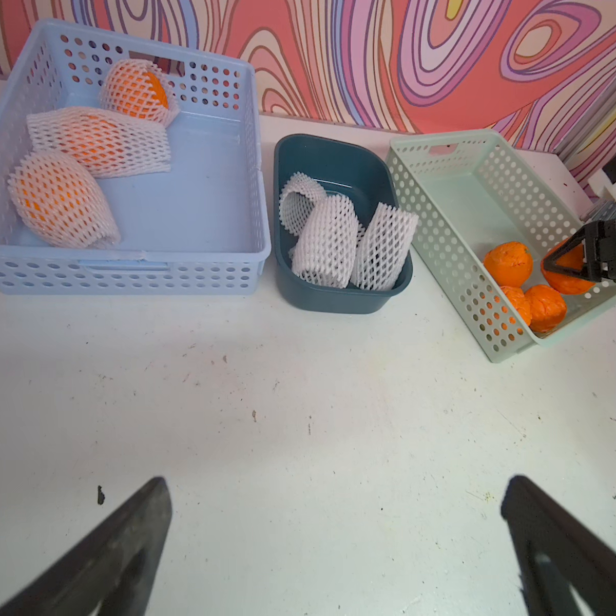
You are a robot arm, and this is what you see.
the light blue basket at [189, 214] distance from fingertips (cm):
41.5
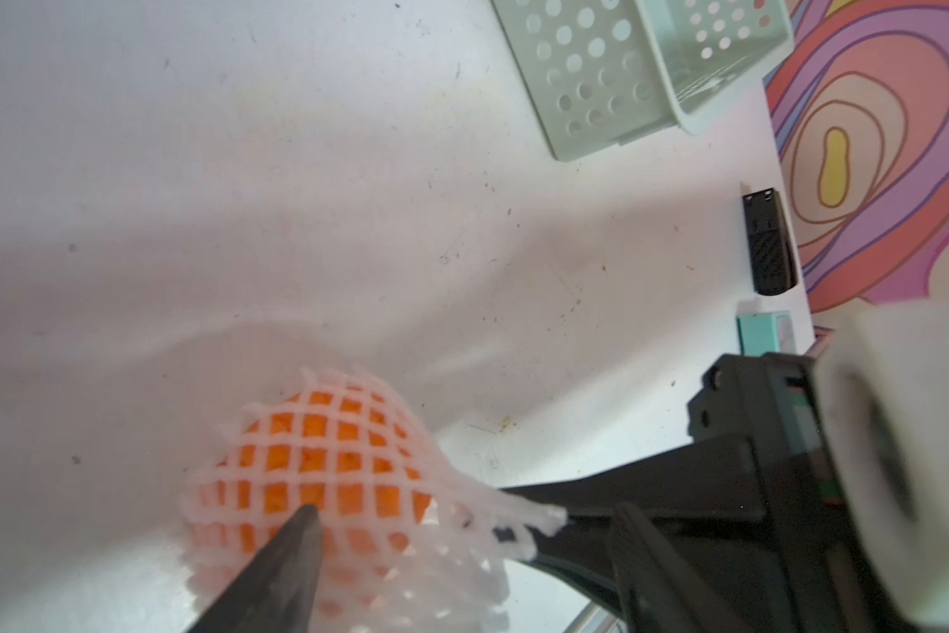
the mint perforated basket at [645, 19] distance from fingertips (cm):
21.0
